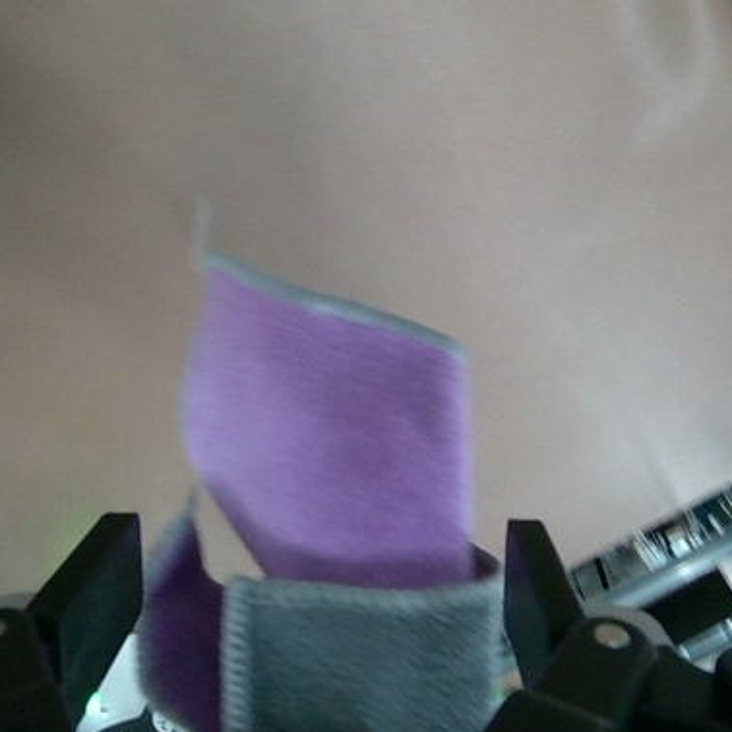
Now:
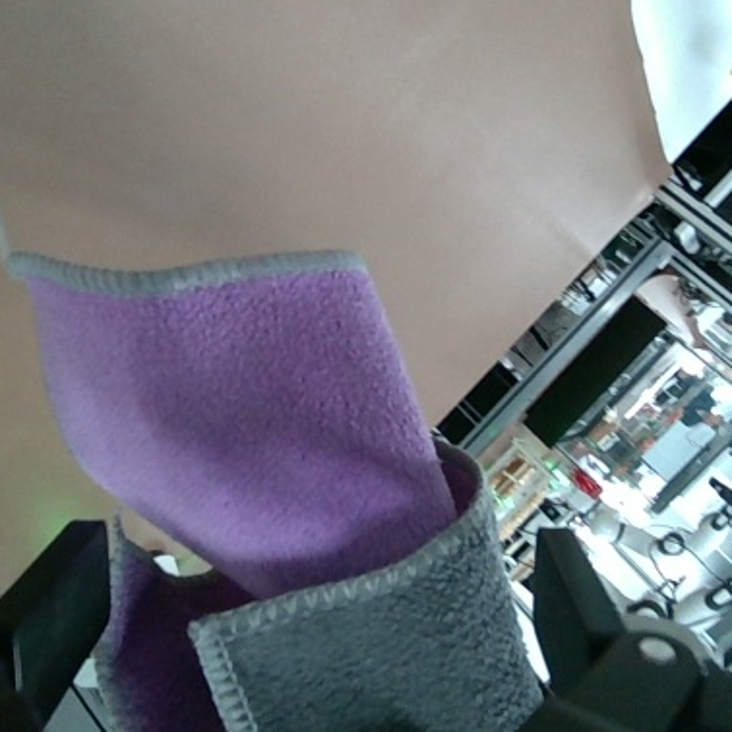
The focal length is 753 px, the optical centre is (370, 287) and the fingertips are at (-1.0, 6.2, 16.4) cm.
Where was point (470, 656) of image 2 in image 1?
[443, 702]
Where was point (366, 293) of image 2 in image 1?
[457, 377]
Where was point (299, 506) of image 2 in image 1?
[345, 516]
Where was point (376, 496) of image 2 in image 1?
[409, 536]
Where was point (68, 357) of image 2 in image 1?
[216, 339]
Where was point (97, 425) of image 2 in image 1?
[214, 401]
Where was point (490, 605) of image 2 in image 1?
[475, 669]
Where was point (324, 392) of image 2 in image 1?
[398, 435]
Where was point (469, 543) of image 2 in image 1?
[472, 605]
